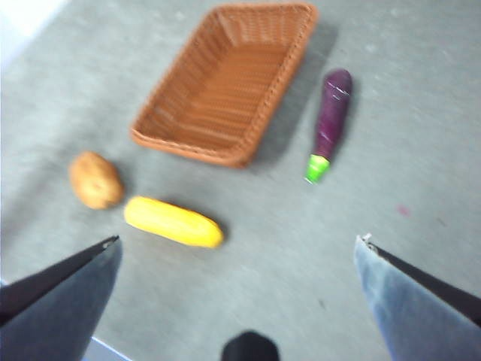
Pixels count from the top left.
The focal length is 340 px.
Quick one: is the basket at <225, 154> leftward of the tool tip?
Yes
Tell me how much farther the gripper must advance to line up with the basket at <225, 154>. Use centimeters. Number only.
26.6
